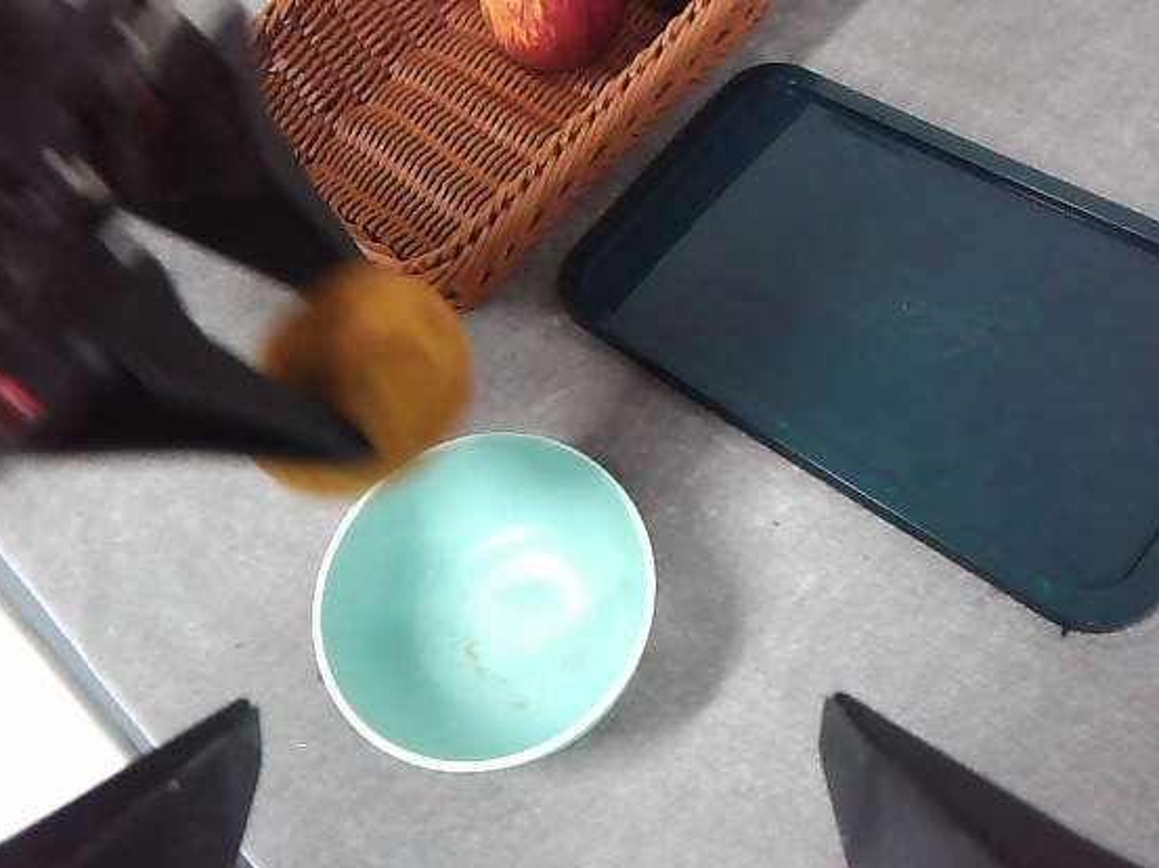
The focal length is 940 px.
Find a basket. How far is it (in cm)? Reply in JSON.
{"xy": [453, 139], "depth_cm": 47.1}
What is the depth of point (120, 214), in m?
0.228
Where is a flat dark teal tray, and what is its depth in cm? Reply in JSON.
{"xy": [902, 313], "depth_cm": 38.5}
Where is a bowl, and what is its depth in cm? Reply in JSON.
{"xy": [485, 600], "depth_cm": 37.7}
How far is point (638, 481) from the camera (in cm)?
38.6
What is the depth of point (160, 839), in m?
0.096
